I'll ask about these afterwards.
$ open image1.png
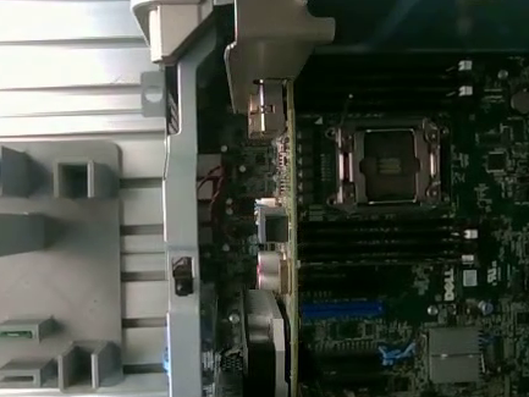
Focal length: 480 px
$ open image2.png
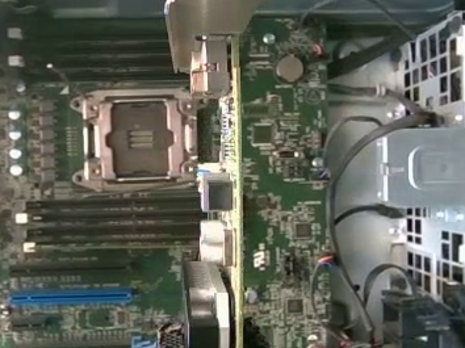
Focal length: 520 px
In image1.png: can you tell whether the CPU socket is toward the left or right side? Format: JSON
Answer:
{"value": "right"}
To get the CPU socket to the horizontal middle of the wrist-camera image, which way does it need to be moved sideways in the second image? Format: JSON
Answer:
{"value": "right"}
